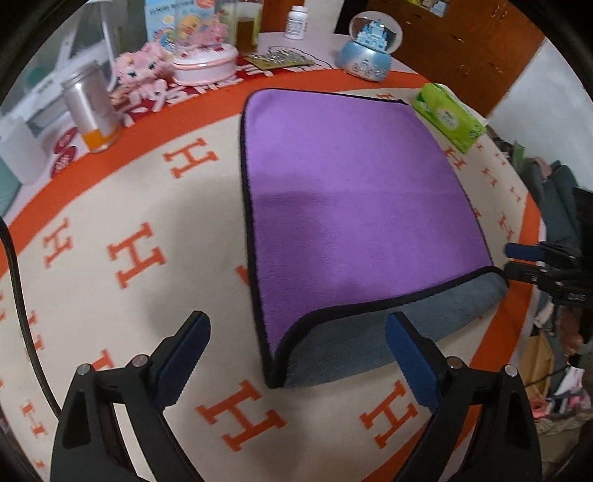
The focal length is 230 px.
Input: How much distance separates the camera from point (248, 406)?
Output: 125 millimetres
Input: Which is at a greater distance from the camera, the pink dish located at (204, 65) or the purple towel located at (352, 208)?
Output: the pink dish
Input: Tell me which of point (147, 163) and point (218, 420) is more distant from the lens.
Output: point (147, 163)
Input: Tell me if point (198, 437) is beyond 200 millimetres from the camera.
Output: no
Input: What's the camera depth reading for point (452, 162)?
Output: 287 millimetres
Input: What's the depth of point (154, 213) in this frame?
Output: 169 millimetres
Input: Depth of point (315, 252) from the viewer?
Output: 175 millimetres
